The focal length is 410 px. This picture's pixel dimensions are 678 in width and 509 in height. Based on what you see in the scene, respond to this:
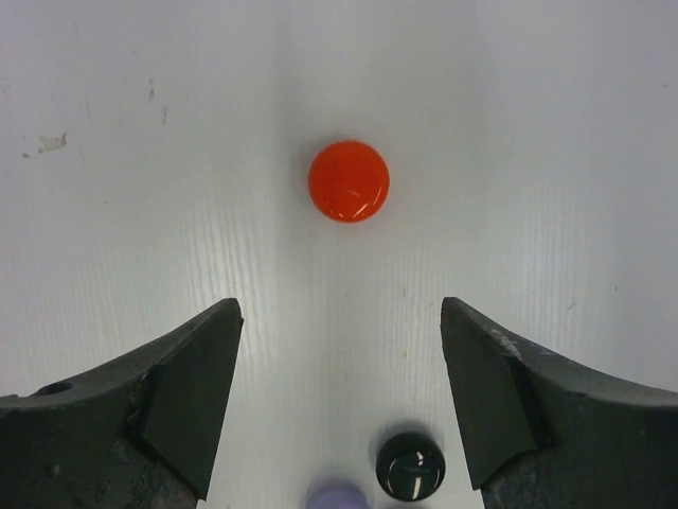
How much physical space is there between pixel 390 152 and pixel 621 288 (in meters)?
0.191

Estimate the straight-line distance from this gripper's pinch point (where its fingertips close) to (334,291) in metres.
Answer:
0.123

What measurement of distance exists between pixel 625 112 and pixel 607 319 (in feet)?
0.464

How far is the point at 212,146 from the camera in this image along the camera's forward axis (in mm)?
251

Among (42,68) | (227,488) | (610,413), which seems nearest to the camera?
(610,413)

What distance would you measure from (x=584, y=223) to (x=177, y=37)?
28.3 cm

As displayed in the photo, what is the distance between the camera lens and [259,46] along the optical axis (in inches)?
9.56

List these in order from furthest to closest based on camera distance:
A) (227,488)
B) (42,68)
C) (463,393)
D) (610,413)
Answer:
(227,488), (42,68), (463,393), (610,413)

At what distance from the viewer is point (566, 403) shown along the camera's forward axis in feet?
0.220

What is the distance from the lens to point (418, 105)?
0.256 meters

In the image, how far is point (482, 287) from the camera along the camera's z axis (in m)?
0.280

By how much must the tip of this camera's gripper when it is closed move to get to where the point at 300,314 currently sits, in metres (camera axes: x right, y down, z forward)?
(-0.027, 0.021, 0.124)

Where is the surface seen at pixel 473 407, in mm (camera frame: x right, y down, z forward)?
(35, 43, 114)

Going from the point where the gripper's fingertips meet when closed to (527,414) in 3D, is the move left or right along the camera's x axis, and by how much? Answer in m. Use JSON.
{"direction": "right", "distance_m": 0.038}

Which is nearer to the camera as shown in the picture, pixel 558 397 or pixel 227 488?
pixel 558 397

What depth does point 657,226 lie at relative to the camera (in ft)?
0.928

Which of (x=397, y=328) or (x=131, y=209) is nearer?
(x=131, y=209)

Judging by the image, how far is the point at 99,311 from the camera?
262mm

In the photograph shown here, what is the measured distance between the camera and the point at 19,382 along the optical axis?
26.5cm

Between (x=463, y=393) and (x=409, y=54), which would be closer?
(x=463, y=393)

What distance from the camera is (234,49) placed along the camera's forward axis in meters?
0.242

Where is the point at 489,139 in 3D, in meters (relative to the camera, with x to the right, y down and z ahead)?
(0.092, -0.073, 0.263)

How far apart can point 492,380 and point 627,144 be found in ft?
0.826

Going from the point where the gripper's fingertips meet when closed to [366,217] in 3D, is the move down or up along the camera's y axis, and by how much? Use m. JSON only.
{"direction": "up", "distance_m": 0.041}

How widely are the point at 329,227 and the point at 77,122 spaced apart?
0.531ft

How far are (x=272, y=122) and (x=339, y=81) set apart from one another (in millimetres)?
48

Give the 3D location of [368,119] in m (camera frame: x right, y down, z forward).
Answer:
(0.014, -0.083, 0.255)
